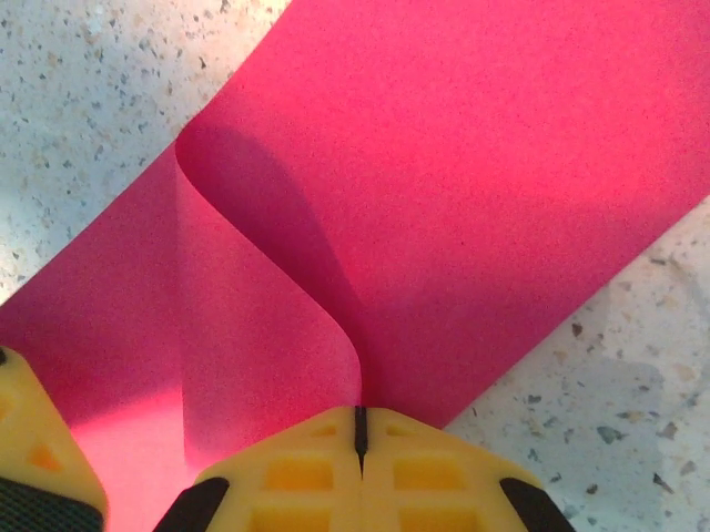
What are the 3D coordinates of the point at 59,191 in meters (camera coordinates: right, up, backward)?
(-0.093, 0.025, -0.134)

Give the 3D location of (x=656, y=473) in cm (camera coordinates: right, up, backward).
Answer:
(5.7, -3.8, -8.1)

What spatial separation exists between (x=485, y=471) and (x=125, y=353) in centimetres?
10.1

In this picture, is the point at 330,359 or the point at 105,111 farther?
the point at 105,111

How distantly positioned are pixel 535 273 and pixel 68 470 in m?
0.09

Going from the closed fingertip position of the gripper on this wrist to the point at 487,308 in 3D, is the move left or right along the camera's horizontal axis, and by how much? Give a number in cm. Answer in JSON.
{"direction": "right", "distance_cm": 2.5}

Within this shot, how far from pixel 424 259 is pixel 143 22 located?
4.10 inches

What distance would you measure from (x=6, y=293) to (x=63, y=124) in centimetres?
6.1

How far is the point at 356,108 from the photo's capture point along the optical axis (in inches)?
3.82

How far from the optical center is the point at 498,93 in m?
0.09

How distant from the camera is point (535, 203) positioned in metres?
0.08

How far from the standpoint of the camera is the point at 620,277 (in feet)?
0.27

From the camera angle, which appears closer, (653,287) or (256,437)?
(653,287)

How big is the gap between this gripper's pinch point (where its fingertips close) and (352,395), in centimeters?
0.8

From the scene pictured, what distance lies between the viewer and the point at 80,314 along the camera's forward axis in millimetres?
124

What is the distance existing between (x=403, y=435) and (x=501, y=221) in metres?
0.04

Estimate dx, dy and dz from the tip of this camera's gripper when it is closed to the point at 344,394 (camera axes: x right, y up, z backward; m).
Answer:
(-0.004, 0.007, -0.003)

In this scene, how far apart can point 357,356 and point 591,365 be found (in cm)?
4.7

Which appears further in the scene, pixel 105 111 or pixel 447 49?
pixel 105 111

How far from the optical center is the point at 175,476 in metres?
0.12

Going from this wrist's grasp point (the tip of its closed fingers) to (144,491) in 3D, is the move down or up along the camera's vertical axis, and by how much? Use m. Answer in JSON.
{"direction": "down", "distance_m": 0.029}

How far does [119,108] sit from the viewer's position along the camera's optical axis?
12.5cm

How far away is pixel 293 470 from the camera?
71 millimetres

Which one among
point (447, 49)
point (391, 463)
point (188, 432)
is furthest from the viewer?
point (188, 432)

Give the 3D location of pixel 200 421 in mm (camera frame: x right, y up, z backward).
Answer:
(-40, -38, -109)

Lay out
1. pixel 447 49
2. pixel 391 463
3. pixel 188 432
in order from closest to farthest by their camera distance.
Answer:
pixel 391 463, pixel 447 49, pixel 188 432

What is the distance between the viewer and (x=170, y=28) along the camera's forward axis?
0.12m
